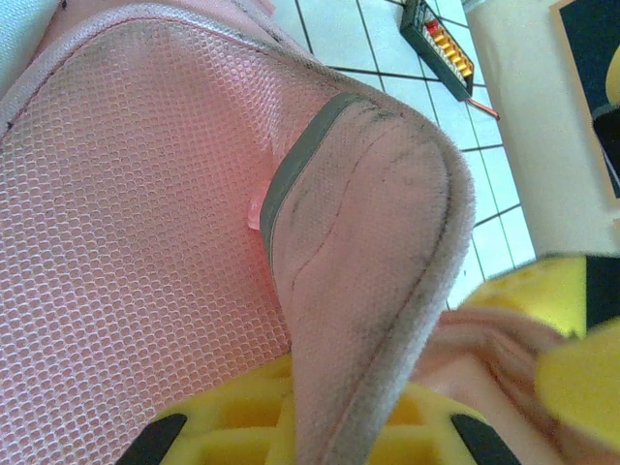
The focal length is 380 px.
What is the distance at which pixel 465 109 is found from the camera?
1.815 feet

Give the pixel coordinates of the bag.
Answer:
[368,243]

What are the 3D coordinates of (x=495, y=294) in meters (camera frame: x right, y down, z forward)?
(0.080, 0.026, 0.163)

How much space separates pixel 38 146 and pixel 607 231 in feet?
2.394

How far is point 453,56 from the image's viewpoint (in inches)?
20.23

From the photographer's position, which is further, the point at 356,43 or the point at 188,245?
the point at 356,43

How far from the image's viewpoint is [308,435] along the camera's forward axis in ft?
0.200

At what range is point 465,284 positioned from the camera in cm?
46.2

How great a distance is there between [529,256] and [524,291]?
520mm

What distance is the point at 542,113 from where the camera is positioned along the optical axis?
24.74 inches

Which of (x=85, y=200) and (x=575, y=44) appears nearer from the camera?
(x=85, y=200)

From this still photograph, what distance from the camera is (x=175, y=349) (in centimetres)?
15.2

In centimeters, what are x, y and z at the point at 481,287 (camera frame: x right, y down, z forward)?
(8.1, 2.4, 17.7)

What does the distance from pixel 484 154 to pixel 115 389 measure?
573 mm

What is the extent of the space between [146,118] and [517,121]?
2.167 ft

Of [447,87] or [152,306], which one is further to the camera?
[447,87]

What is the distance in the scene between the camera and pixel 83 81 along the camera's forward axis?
169mm

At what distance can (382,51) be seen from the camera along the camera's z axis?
17.27 inches
